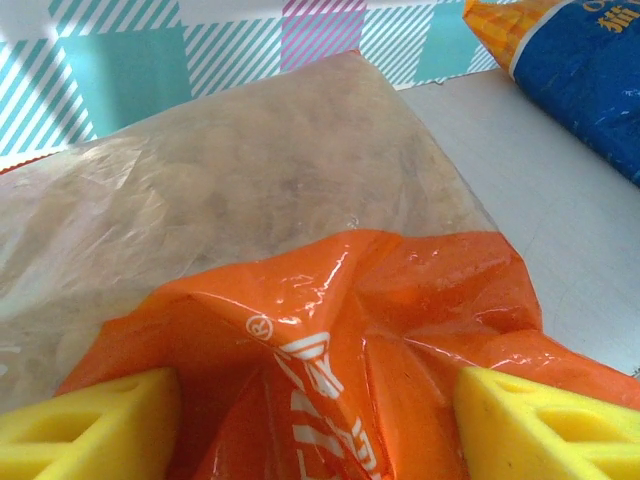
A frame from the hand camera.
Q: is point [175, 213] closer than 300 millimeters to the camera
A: Yes.
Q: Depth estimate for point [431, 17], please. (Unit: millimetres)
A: 414
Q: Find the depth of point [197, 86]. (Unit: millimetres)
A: 353
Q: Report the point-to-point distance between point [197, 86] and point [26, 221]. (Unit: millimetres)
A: 231
